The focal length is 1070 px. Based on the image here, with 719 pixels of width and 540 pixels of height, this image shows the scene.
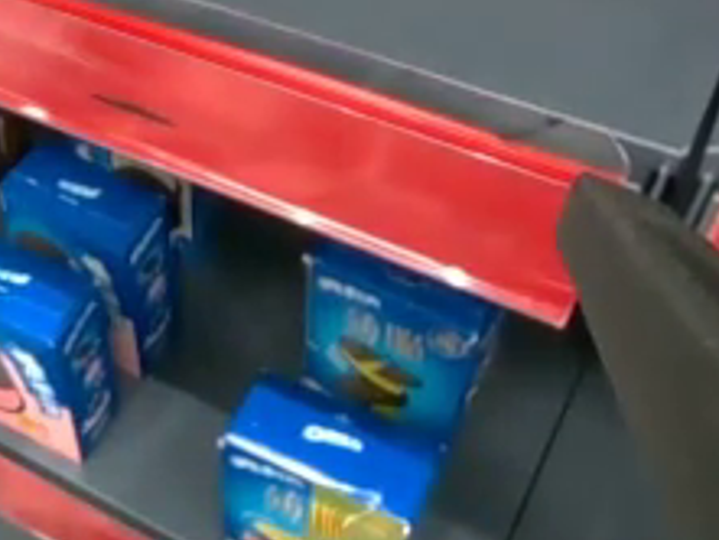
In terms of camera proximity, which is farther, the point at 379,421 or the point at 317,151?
the point at 379,421

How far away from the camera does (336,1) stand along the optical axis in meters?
0.30

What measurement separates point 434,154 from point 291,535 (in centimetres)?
34.9

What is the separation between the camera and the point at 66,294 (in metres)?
0.57

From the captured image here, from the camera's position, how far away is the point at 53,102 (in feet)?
1.03

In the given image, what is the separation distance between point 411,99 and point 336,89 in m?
0.02

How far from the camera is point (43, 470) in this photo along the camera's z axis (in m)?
0.64

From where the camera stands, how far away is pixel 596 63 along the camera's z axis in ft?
0.94

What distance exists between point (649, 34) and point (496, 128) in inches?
1.85

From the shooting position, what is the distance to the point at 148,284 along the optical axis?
62.2cm

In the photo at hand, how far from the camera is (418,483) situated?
0.53m

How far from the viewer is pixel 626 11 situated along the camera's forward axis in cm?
29.9

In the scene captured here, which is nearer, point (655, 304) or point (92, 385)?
point (655, 304)

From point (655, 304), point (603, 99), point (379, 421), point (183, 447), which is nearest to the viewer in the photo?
point (655, 304)

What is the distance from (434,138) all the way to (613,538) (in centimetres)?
44.1

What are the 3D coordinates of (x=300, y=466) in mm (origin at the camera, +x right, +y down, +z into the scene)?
(-29, 95, 530)

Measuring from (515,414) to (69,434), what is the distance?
0.28m

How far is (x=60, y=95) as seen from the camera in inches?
12.30

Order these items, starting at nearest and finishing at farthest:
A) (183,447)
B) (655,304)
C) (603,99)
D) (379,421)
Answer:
(655,304), (603,99), (379,421), (183,447)

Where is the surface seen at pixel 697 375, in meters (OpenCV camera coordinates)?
(0.030, 0.010, 0.109)

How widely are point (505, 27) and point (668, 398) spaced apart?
0.20 m

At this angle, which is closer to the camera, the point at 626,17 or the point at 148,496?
the point at 626,17

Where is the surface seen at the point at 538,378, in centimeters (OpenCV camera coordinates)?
(10.7, 6.8, 72.1)
